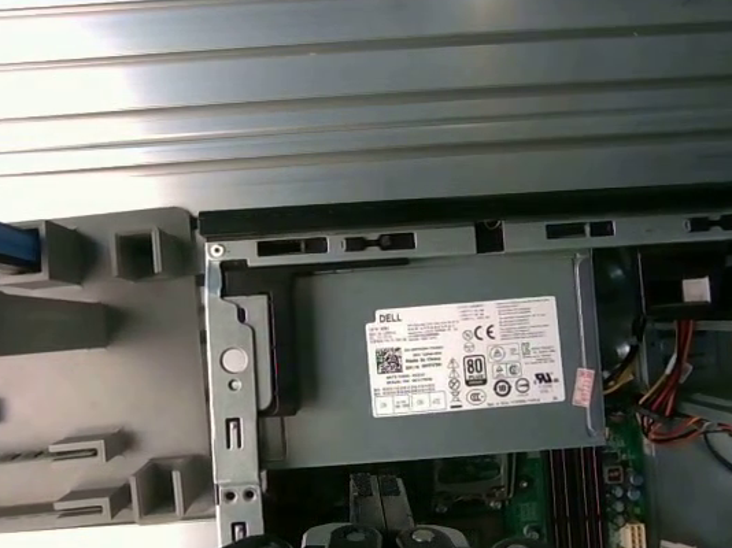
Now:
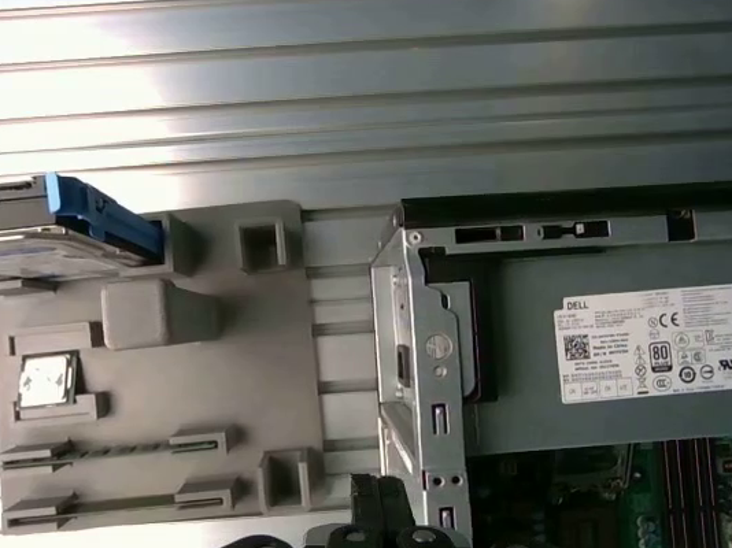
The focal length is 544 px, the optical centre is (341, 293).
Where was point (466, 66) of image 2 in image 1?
[360, 71]
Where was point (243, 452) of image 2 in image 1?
[128, 460]
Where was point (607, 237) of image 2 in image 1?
[414, 249]
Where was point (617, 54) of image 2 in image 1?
[513, 58]
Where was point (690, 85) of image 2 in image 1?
[586, 90]
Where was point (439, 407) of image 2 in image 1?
[233, 421]
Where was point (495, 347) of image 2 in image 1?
[304, 360]
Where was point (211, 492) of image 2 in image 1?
[91, 500]
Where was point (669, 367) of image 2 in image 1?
[484, 381]
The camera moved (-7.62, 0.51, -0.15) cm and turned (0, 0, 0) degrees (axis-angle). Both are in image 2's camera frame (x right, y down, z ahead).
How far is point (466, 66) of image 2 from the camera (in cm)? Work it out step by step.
Same point in image 1: (360, 71)
Lens distortion: small
With the camera's turn undone = (360, 71) rotated by (0, 0, 0) degrees = (360, 71)
Parallax in x = 360 - 466 = -106 px
Pixels from centre = 360 - 341 = 19 px
Depth = (focal length * move right - pixels from centre * move ahead) / parallax = (544 * (-7.62) - 19 * (-0.15)) / (-106) = (-4145.28 - (-2.85)) / (-106) = -4142.43 / (-106) = 39.1 cm
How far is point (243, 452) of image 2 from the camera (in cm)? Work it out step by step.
Same point in image 1: (128, 460)
Lens distortion: small
With the camera's turn undone = (128, 460) rotated by (0, 0, 0) degrees = (128, 460)
Parallax in x = 128 - 243 = -115 px
Pixels from centre = 128 - 341 = -213 px
Depth = (focal length * move right - pixels from centre * move ahead) / parallax = (544 * (-7.62) - (-213) * (-0.15)) / (-115) = (-4145.28 - 31.95) / (-115) = -4177.23 / (-115) = 36.3 cm
